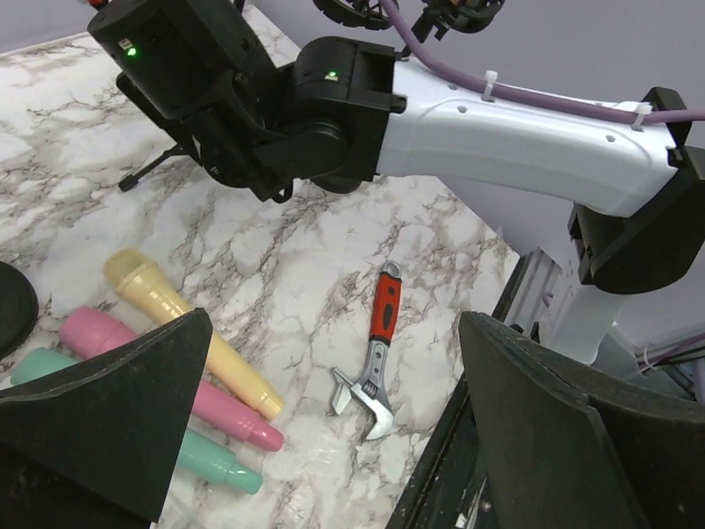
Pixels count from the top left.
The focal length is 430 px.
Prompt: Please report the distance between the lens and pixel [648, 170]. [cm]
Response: 26.0

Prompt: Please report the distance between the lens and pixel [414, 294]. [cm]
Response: 64.5

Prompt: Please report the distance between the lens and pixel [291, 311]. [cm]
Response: 53.8

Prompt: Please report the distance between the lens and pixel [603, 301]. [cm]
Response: 39.0

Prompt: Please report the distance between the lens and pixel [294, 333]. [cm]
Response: 52.6

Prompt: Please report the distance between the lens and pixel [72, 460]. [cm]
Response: 7.6

